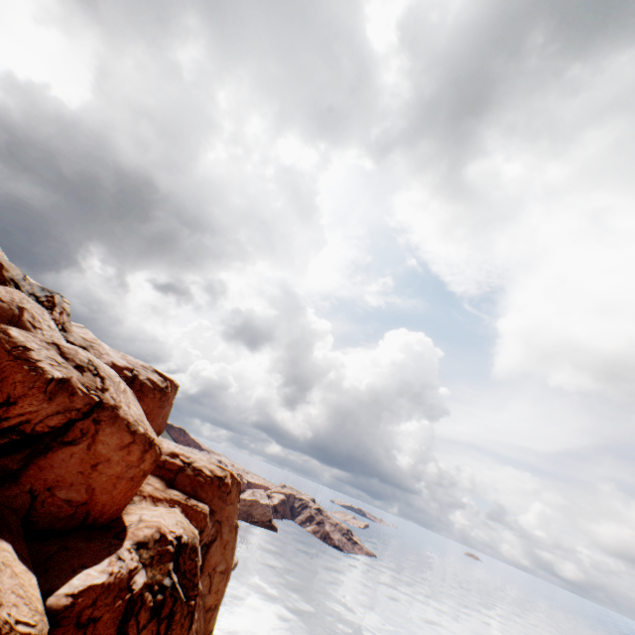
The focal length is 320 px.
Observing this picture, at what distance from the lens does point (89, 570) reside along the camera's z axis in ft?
68.8

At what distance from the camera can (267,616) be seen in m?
54.3

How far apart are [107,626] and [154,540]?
609 cm

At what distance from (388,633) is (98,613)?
71.9m

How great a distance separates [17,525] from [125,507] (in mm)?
10677

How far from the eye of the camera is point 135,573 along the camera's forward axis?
23.6m

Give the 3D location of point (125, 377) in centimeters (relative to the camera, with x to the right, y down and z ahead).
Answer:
(-2109, 659, 3488)

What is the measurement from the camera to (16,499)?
75.8 ft

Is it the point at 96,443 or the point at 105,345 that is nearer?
the point at 96,443

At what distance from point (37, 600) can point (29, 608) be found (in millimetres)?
949

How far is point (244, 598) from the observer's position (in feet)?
188

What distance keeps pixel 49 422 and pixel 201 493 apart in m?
26.8

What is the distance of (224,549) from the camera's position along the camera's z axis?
4609 cm

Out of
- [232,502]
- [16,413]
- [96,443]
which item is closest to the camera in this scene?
[16,413]

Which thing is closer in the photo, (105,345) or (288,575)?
(105,345)

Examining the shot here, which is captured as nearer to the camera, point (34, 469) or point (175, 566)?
point (34, 469)

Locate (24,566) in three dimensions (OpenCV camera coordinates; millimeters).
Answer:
(-16781, 14225, 18172)

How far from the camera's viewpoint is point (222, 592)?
147ft

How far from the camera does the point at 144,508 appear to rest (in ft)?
106

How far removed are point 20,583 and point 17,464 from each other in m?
9.63

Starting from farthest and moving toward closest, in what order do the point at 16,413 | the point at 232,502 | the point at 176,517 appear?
the point at 232,502, the point at 176,517, the point at 16,413

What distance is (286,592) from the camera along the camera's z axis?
217 ft

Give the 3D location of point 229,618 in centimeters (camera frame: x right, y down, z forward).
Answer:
(-1367, 4689, 4944)
